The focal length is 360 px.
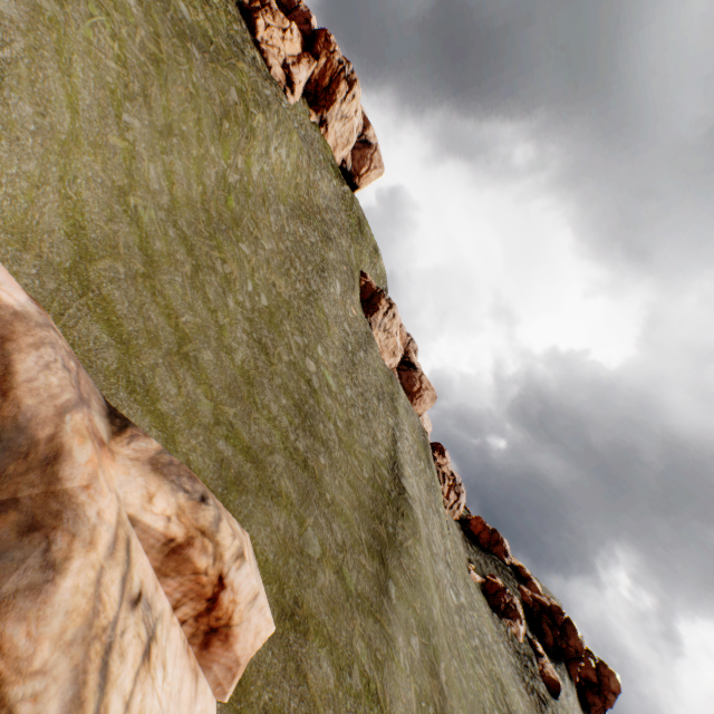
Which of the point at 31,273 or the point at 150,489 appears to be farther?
the point at 31,273

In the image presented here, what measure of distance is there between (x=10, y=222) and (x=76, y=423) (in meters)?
6.57

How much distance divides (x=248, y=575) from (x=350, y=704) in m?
7.36

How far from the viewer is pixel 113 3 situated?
13586 mm

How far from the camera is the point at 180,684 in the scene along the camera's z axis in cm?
675

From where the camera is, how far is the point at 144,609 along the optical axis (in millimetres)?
6035

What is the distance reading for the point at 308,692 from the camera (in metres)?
10.4

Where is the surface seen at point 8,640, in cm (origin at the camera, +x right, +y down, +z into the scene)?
(-347, 282, 355)

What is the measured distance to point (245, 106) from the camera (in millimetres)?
25844

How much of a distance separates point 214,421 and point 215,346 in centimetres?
389

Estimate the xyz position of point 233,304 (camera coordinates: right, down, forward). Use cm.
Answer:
(-672, -289, 1945)

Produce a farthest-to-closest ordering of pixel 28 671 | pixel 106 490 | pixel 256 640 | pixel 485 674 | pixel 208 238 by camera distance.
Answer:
pixel 485 674 → pixel 208 238 → pixel 256 640 → pixel 106 490 → pixel 28 671

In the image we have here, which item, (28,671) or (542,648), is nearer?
(28,671)

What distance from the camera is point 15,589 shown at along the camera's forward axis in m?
3.81

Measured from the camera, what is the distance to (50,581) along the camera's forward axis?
4.20 metres

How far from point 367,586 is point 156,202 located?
19.6m

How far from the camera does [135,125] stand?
14.1 metres

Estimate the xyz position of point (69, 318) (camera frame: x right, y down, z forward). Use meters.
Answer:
(-7.62, -1.02, 9.47)

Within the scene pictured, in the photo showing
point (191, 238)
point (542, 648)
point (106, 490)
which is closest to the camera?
point (106, 490)

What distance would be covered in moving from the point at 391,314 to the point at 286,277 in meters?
31.8

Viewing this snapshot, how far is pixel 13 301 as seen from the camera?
516cm

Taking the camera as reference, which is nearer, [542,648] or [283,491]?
[283,491]

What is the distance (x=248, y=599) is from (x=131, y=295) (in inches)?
395
